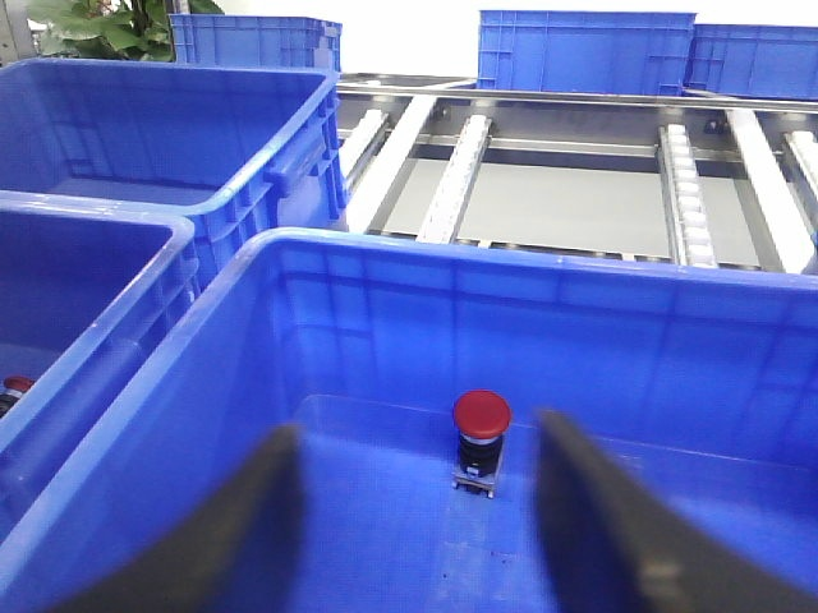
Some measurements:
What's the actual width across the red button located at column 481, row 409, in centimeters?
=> 3.8cm.
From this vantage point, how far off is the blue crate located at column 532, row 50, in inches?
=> 53.8in.
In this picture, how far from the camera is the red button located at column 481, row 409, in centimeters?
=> 42.4cm.
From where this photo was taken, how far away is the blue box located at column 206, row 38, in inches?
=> 64.8in.
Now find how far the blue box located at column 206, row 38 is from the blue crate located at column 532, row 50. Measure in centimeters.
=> 84.8cm.
